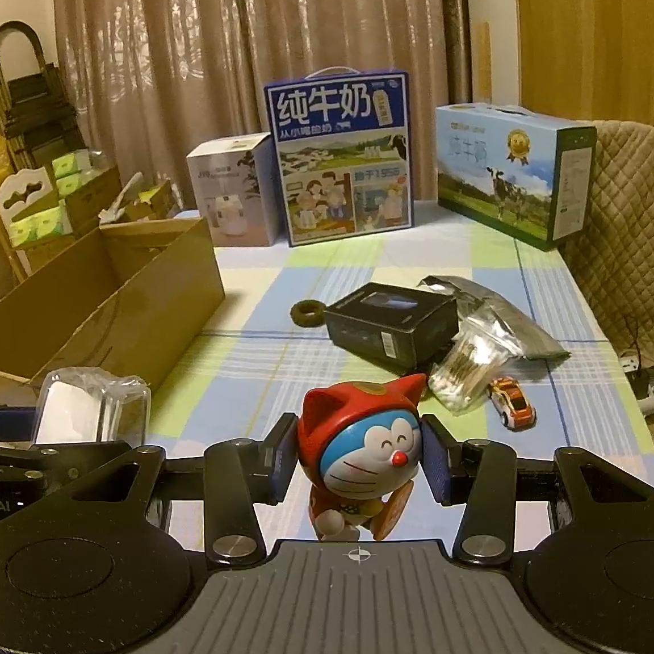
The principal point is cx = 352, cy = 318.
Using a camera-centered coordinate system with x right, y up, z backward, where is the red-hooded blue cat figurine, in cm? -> (0.0, -3.1, -11.6)
